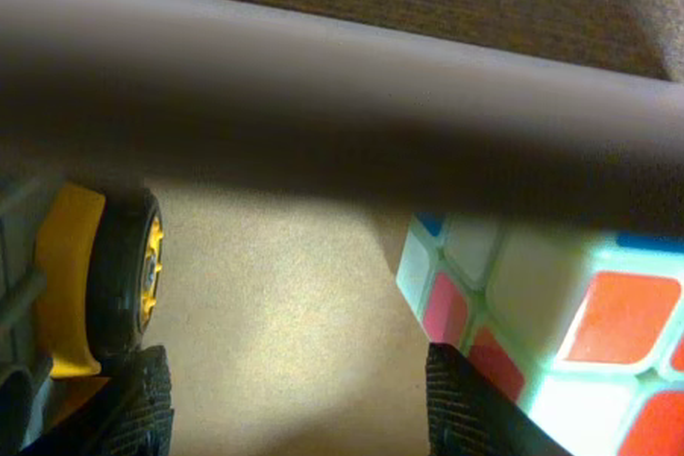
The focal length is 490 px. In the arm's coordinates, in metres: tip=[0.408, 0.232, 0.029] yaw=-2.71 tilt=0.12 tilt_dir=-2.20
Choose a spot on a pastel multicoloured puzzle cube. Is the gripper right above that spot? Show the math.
Pastel multicoloured puzzle cube: pixel (611, 324)
Where the gripper would land: (270, 276)
Error right in the picture: about 0.044 m
Error up in the picture: about 0.025 m, ignoring height (the point only appears below the landing spot because of the viewpoint)
Picture right, in the arm's axes = (cos(yaw), sin(yaw)) = (cos(-2.71), sin(-2.71)) = (-0.908, -0.418)
Picture up, in the arm's axes = (-sin(yaw), cos(yaw)) = (0.418, -0.908)
Move = error right * picture right + error up * picture up = 0.044 * (-0.908, -0.418) + 0.025 * (0.418, -0.908) = (-0.030, -0.041) m
Goal = tip + move = (0.408, 0.232) + (-0.030, -0.041) = (0.378, 0.191) m
Distance to move = sqrt((-0.030)^2 + (-0.041)^2) = 0.051 m
Lined up (within 0.02 m)? 0.051 >= 0.02, so no
